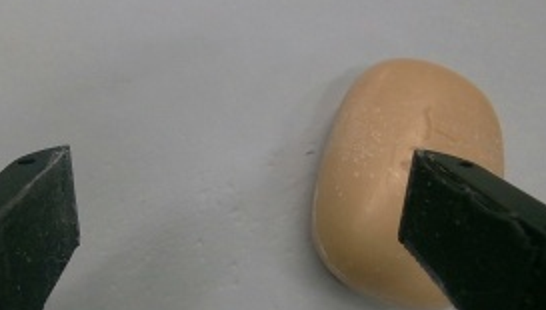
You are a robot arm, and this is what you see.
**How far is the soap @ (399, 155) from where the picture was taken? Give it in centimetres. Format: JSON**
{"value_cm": 13.8}

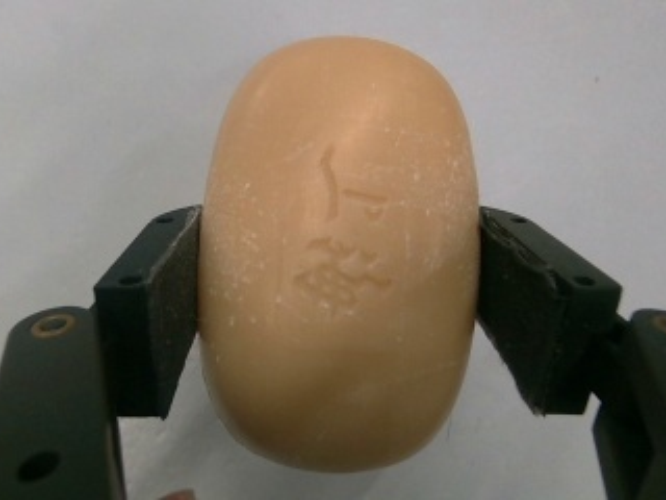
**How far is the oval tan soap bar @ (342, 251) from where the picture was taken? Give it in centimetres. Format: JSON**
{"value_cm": 8.0}

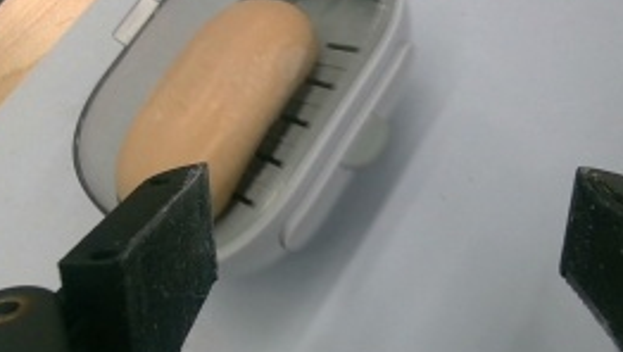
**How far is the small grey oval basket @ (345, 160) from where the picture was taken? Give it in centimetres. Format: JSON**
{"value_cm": 17.2}

